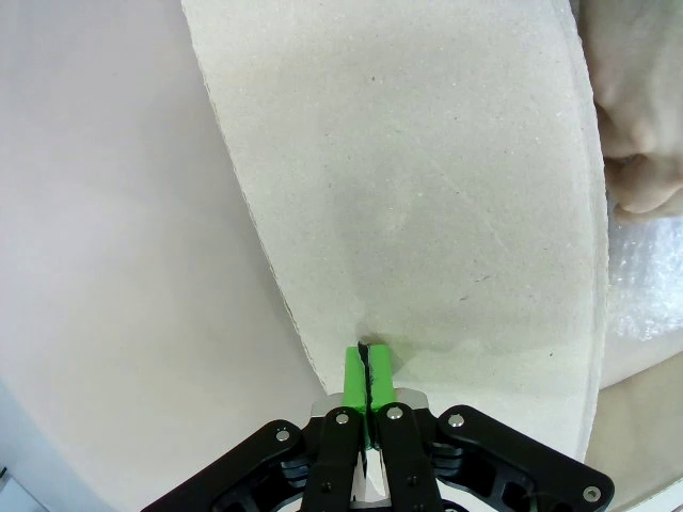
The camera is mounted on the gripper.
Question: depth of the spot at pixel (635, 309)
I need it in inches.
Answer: 8.4 inches

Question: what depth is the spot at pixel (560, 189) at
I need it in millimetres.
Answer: 106 millimetres

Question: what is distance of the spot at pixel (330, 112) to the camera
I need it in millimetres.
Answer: 117 millimetres

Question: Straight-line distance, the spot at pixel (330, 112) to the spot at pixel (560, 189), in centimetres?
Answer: 7.7 centimetres

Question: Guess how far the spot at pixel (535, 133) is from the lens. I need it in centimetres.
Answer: 10.2 centimetres

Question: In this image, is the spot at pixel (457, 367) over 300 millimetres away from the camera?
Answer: no

